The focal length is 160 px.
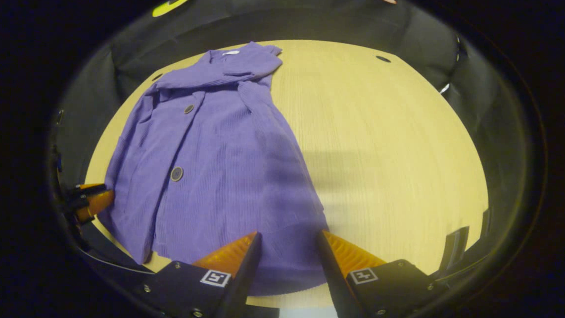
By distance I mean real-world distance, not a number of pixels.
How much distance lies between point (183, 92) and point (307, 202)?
12.45 inches

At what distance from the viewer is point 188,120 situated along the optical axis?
0.694 ft

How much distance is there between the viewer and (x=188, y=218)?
5.53 inches

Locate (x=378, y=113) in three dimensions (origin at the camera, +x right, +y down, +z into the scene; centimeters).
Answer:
(15.2, -8.5, 21.3)

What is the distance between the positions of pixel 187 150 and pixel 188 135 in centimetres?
3.2

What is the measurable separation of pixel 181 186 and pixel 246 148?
0.096 metres

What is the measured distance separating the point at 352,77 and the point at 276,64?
0.161 metres

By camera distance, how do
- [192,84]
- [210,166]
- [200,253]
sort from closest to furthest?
[200,253] < [210,166] < [192,84]

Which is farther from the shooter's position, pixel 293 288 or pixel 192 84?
pixel 192 84

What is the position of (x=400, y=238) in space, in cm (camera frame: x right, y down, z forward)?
(13.3, 10.0, 12.1)

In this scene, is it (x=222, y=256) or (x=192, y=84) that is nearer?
(x=222, y=256)

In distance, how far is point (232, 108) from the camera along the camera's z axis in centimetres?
20.5

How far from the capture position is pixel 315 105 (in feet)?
0.755

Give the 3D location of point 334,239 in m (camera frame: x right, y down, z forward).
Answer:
(0.044, 0.077, 0.115)

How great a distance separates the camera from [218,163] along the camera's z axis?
0.170 meters

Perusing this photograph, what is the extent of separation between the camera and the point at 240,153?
0.175 metres

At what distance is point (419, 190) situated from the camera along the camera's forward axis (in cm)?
14.5

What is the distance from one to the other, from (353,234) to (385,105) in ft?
0.785

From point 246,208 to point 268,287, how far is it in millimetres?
95

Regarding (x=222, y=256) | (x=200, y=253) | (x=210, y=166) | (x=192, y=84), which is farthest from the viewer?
(x=192, y=84)

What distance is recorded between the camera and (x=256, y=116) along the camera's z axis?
188 mm

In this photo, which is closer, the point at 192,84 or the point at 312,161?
the point at 312,161

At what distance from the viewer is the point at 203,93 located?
235mm
